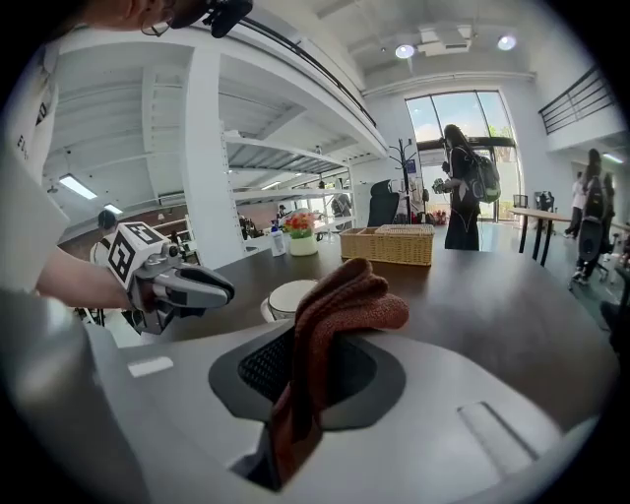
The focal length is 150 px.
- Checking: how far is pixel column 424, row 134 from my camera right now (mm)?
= 3988
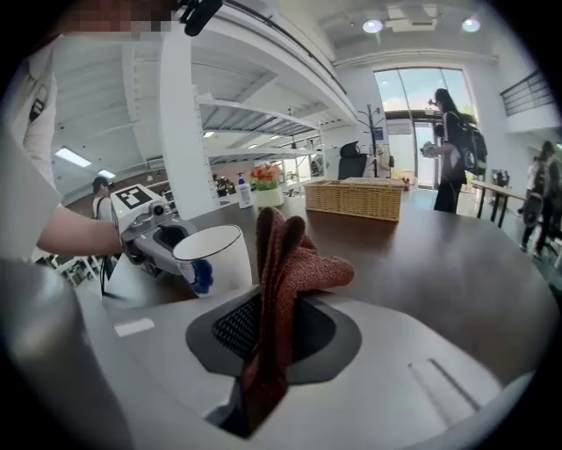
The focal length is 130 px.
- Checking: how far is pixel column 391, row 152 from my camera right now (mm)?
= 4123
